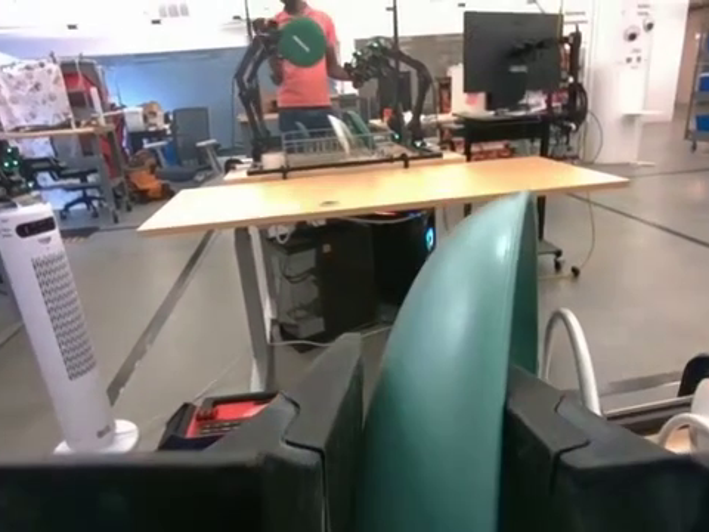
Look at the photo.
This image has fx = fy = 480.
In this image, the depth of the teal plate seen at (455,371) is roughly 0.08 metres.
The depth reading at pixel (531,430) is 0.06 metres.
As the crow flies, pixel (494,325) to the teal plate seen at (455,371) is 0.01 metres.
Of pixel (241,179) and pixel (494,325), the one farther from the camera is pixel (241,179).
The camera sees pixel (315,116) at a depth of 2.54 metres.
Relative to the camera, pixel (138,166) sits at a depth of 5.08 metres.
